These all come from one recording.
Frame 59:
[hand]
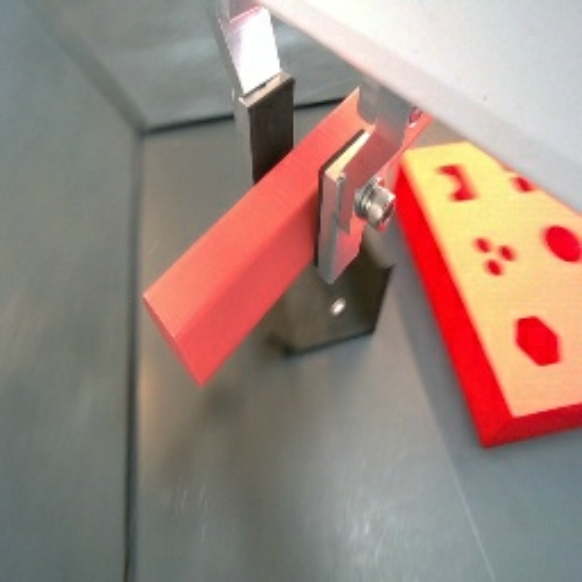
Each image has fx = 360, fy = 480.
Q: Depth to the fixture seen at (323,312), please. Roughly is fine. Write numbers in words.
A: Thirty-four centimetres
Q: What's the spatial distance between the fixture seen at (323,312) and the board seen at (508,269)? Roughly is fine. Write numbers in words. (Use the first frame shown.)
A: Sixteen centimetres
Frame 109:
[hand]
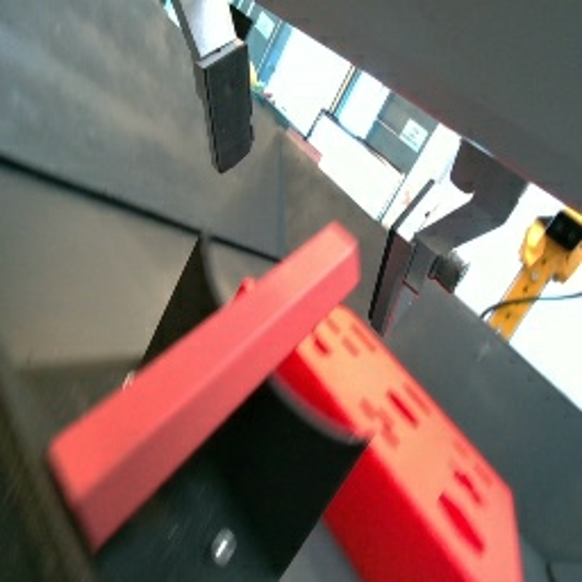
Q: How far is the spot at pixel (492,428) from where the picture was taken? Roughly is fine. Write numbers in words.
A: Forty-nine centimetres
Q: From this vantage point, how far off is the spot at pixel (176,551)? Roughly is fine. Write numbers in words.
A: Fourteen centimetres
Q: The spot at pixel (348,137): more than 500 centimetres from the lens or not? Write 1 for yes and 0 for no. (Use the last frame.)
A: 0
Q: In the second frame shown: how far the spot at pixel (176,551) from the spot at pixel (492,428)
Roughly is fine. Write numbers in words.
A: Forty-nine centimetres
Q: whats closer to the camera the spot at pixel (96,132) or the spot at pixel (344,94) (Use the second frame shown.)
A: The spot at pixel (96,132)
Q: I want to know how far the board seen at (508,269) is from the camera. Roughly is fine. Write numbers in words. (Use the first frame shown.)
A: Thirty-one centimetres
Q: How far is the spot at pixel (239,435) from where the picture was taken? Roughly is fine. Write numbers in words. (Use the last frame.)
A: Eighteen centimetres
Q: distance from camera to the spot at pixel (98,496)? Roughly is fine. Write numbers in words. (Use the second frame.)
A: Eleven centimetres
